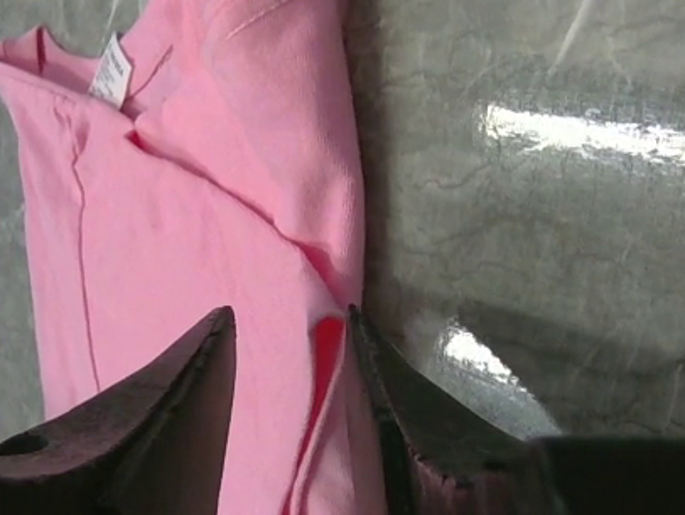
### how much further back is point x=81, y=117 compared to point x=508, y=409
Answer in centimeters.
About 12.4 centimetres.

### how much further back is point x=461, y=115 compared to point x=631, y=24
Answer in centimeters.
About 2.9 centimetres.

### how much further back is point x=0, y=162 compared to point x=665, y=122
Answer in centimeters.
About 30.3 centimetres.

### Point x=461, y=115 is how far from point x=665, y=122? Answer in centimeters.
About 4.4 centimetres.

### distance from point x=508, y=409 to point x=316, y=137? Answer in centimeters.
About 7.6 centimetres.

